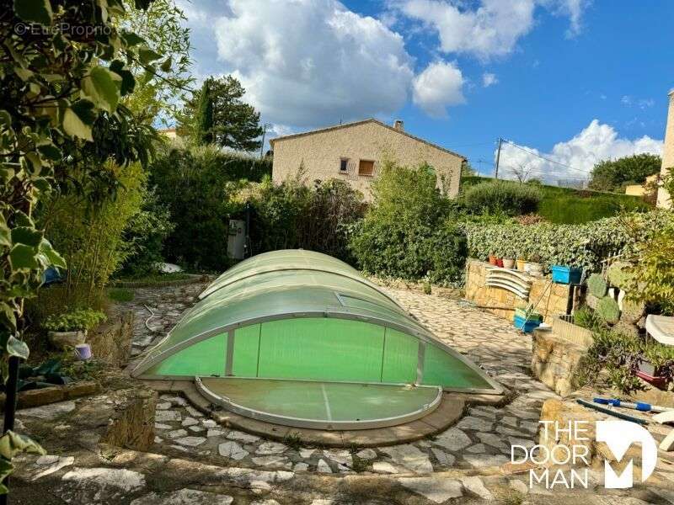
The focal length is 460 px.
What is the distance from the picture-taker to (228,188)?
14.8 metres

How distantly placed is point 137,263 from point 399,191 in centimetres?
804

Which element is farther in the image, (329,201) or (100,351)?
(329,201)

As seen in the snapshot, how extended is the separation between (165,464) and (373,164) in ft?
73.3

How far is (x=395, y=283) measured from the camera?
13.6m

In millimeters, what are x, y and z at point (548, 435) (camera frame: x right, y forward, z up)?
(1796, 3887, -1560)

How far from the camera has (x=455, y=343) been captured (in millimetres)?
7852

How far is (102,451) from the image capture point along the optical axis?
254cm

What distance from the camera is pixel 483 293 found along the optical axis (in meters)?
11.6

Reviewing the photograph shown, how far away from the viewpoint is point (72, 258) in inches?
211

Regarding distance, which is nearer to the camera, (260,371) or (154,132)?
(154,132)

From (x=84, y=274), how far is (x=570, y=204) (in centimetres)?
2061

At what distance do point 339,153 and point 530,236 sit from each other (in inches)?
570

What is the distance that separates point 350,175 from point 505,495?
73.4 ft

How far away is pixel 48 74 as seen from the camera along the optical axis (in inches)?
40.1

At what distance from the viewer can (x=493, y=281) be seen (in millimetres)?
11156

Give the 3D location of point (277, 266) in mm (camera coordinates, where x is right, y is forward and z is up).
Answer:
(-998, 7676, -234)

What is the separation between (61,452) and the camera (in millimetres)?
2477

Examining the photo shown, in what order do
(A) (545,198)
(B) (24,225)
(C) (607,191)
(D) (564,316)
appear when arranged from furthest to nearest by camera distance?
1. (C) (607,191)
2. (A) (545,198)
3. (D) (564,316)
4. (B) (24,225)

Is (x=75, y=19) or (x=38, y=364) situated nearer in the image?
(x=75, y=19)

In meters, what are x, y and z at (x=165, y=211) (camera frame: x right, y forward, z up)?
(-4.36, 11.60, 1.04)

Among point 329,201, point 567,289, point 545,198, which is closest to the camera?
point 567,289

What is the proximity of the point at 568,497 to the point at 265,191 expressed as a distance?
44.7ft
